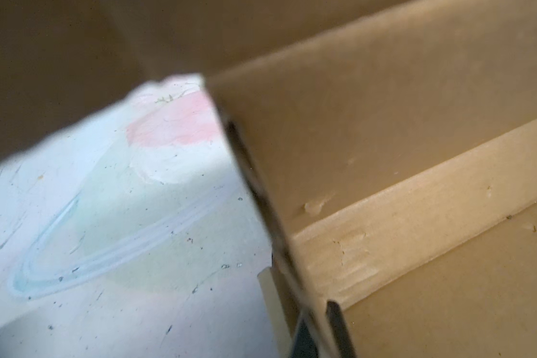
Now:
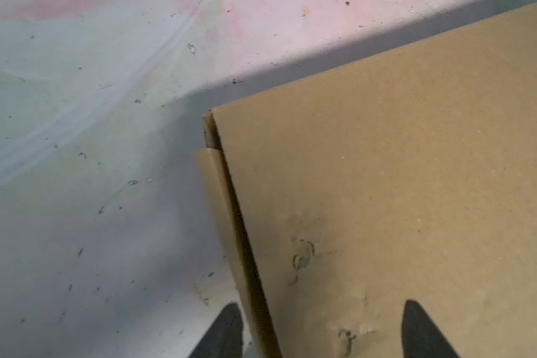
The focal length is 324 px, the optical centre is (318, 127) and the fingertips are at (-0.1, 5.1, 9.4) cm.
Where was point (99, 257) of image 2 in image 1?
[184, 336]
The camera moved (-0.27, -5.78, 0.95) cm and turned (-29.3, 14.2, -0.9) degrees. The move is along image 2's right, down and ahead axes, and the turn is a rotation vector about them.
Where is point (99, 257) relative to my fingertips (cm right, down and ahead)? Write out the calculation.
In image 1: (184, 336)
Lens distortion: small
With the camera's turn undone = (184, 336) rotated by (29.3, -14.2, 0.9) degrees = (109, 156)
Disparity in y = 156 - 257 = -101 px
Pixels from centre = 156 - 127 = 29 px
Depth = (focal length · move down - pixels from centre · move ahead) / disparity = (324 · (-5.78) - 29 · 0.95) / (-101) = (-1872.72 - 27.55) / (-101) = -1900.27 / (-101) = 18.8 cm
Right of the camera ≈ -12.7 cm
Down from the camera ≈ 6.9 cm
Offset = (right, down, depth) - fingertips = (-12.7, 6.9, 18.8) - (-0.1, 5.1, 9.4) = (-12.6, 1.8, 9.4) cm
If I closed now, would that point be between the fingertips? no
